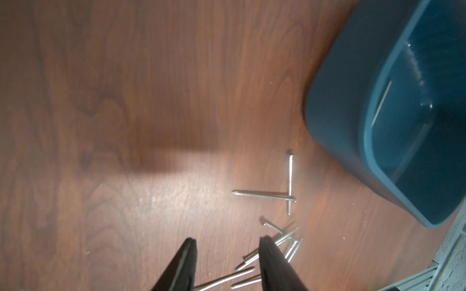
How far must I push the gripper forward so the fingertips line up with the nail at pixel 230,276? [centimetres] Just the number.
4.1
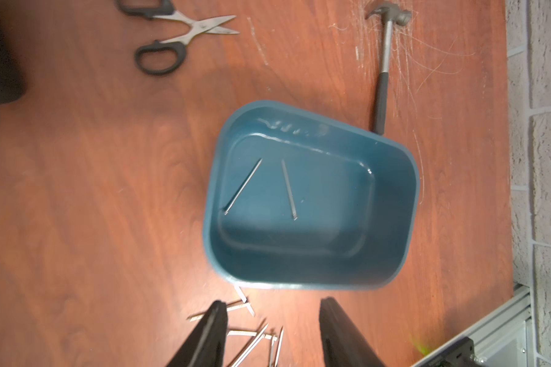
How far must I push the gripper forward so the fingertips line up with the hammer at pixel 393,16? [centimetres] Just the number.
29.3
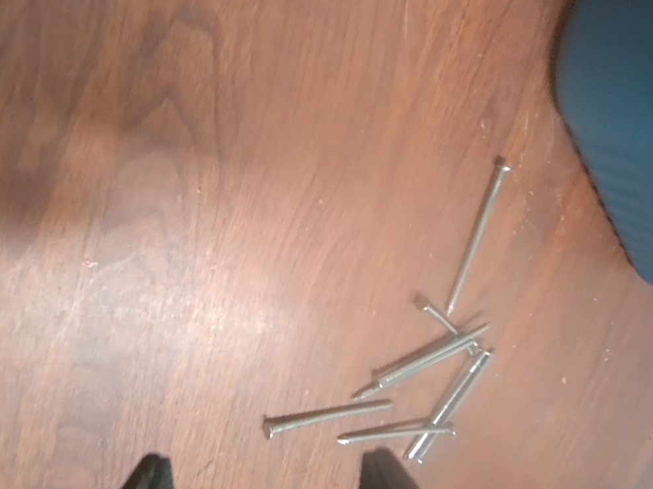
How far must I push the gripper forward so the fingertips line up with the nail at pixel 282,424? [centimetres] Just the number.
7.5
